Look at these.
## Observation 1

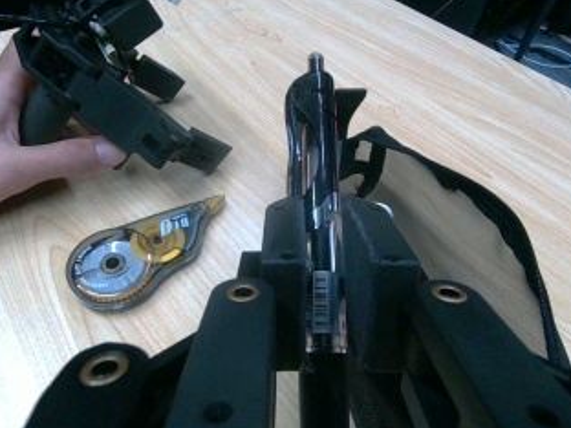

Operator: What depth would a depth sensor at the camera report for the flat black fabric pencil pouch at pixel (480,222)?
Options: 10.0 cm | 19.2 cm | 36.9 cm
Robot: 19.2 cm
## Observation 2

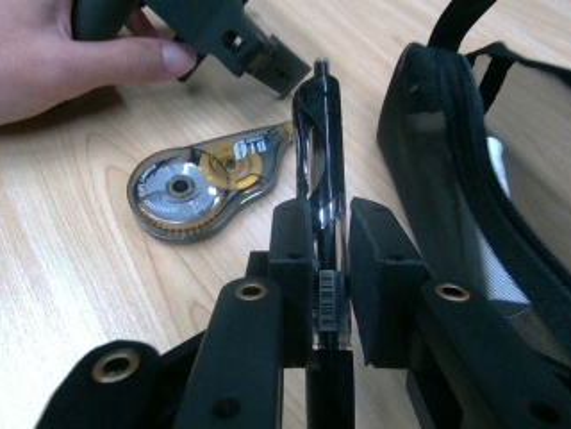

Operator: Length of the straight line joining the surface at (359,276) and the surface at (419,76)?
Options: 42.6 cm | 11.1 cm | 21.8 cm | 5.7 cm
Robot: 11.1 cm
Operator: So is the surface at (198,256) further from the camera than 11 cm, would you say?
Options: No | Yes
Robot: Yes
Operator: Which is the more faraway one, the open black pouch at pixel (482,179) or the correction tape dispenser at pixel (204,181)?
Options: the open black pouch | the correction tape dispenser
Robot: the correction tape dispenser
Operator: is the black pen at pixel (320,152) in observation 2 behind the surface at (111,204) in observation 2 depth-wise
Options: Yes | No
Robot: No
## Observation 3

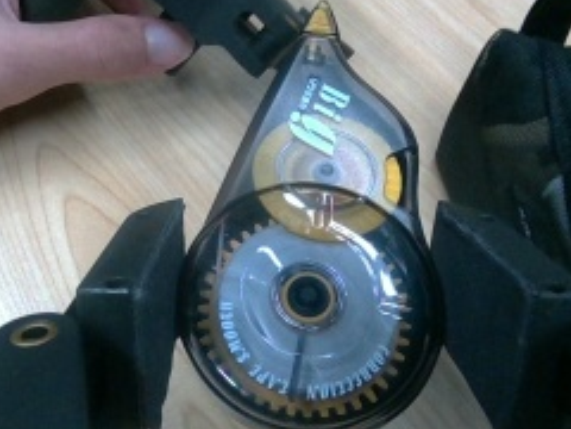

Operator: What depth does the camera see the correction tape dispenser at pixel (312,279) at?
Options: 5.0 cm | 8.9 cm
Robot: 8.9 cm
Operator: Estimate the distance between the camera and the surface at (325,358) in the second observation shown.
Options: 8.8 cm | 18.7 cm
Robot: 8.8 cm
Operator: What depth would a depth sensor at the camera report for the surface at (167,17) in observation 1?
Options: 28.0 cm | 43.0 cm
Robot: 43.0 cm
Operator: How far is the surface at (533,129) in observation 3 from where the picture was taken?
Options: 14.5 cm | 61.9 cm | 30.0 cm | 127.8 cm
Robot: 14.5 cm
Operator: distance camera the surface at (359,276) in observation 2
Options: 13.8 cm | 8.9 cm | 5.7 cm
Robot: 8.9 cm
